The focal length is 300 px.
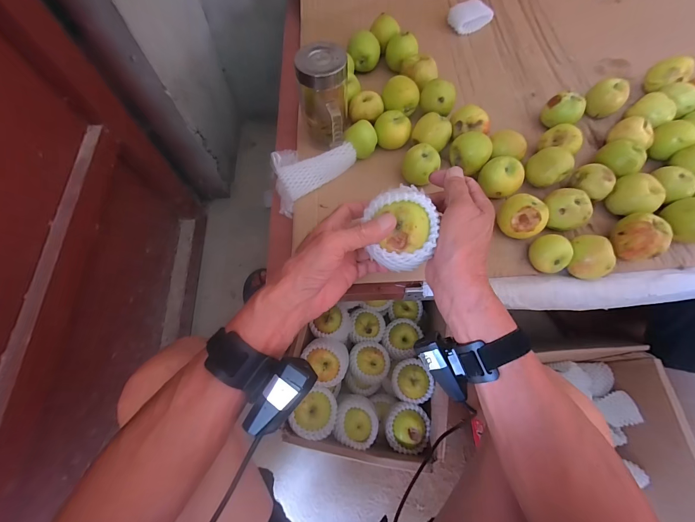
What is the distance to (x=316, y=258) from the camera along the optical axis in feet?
0.879

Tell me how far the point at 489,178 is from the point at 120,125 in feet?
2.282

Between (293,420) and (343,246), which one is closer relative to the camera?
(343,246)

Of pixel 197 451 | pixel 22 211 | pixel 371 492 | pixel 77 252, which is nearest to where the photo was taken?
pixel 197 451

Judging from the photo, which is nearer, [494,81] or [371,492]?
[494,81]

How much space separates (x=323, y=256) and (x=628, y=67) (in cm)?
77.2

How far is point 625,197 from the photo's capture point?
0.434 metres

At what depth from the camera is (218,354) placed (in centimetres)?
26.0

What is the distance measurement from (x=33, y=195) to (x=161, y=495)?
1.567ft

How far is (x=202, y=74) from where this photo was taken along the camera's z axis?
0.796m

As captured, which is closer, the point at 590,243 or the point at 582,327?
the point at 590,243

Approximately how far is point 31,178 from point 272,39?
66.7cm

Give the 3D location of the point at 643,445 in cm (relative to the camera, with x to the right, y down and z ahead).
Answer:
(53.8, 33.6, 54.8)

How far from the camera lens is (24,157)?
0.438 metres

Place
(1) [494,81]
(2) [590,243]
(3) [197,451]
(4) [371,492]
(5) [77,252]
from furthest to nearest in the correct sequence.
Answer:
(4) [371,492] > (1) [494,81] > (5) [77,252] > (2) [590,243] > (3) [197,451]

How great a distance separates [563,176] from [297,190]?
1.334ft

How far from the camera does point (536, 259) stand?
412 millimetres

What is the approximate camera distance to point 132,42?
546 millimetres

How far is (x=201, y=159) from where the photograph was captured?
817 mm

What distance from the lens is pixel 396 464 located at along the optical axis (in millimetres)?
478

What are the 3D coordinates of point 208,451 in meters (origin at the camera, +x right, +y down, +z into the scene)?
(-0.116, 0.159, 0.252)

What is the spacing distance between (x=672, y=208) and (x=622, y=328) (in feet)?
0.973

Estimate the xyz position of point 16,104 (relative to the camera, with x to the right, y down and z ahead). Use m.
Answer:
(-0.469, -0.222, 0.427)
